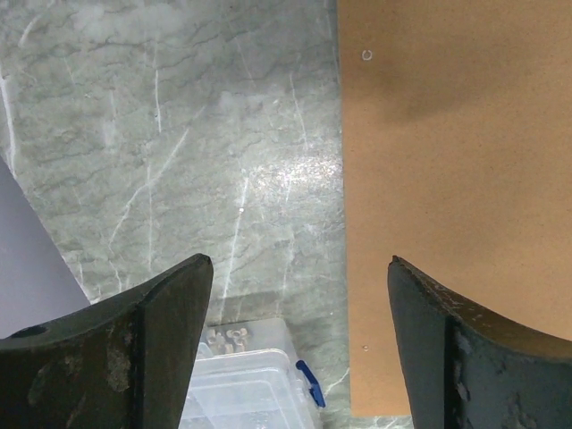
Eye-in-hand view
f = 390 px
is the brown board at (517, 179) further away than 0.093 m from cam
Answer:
Yep.
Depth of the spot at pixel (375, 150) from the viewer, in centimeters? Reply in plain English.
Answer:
From the viewpoint of this photo, the spot at pixel (375, 150) is 20.3 cm away.
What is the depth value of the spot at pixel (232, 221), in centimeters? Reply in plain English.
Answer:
The camera is separated from the spot at pixel (232, 221) by 23.4 cm.
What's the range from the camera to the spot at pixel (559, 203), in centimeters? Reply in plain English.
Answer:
The spot at pixel (559, 203) sits 21.0 cm from the camera.
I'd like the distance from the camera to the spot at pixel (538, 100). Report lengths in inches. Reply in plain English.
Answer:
Seen from the camera, the spot at pixel (538, 100) lies at a depth of 7.2 in.
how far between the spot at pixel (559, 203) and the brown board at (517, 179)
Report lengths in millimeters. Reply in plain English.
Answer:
distance from the spot at pixel (559, 203) to the brown board at (517, 179) is roughly 33 mm
